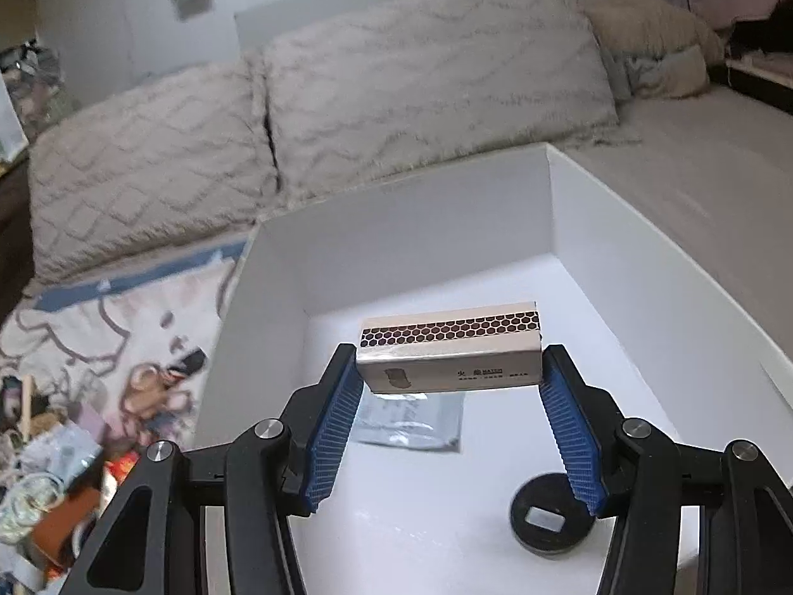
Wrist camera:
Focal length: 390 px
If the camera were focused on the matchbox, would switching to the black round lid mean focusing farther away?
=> Yes.
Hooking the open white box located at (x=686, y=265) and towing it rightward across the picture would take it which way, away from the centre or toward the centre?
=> Away from the centre.
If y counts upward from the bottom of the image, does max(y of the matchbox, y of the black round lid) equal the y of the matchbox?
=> Yes.
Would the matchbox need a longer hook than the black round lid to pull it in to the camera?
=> No.
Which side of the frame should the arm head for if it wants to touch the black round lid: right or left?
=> Right.
